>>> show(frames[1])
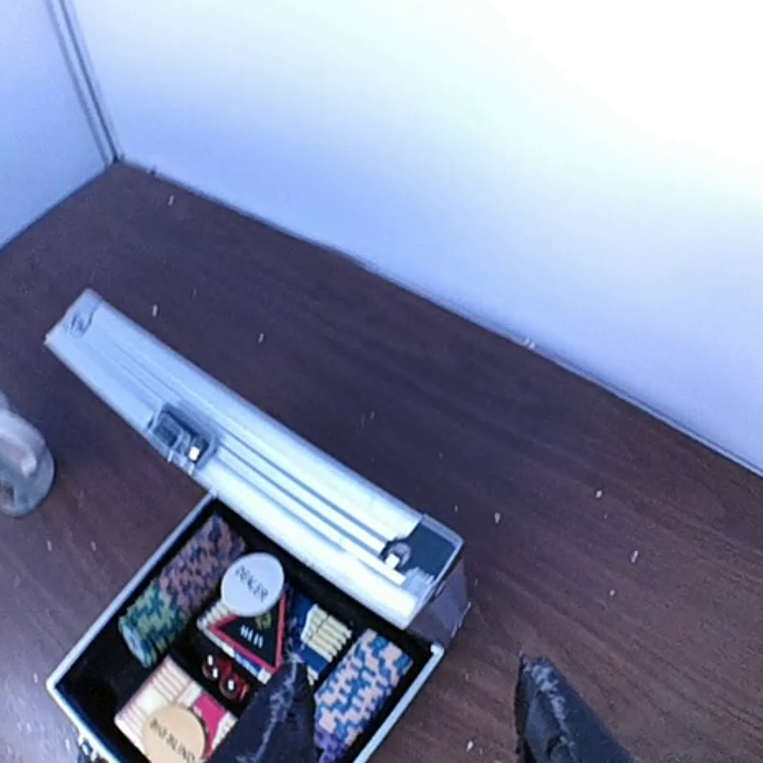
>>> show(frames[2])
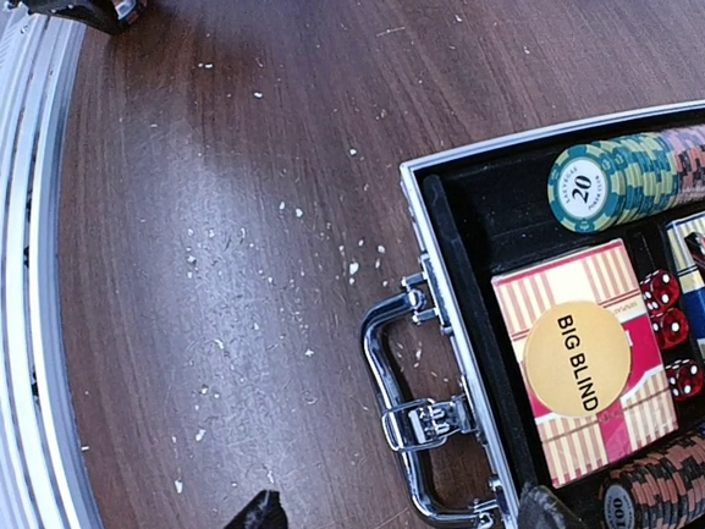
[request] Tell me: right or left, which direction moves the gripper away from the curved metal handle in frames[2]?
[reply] left
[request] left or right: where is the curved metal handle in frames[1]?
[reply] left
